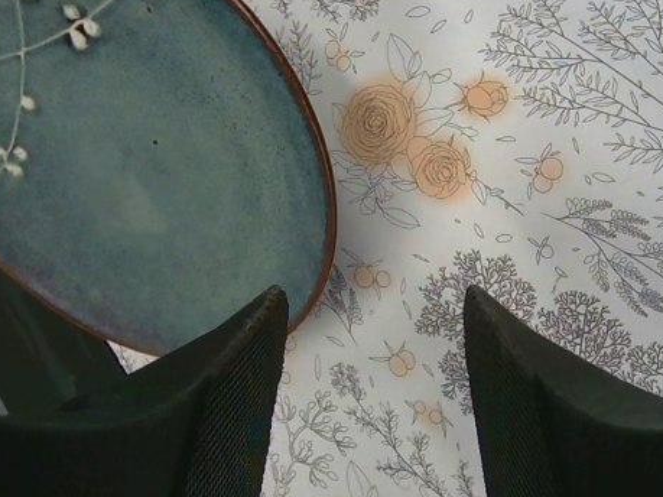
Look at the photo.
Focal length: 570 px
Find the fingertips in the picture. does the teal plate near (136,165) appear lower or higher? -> higher
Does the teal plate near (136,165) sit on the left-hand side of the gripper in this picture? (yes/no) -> yes
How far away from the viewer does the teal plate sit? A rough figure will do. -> 26 cm
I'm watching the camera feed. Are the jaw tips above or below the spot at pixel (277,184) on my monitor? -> below
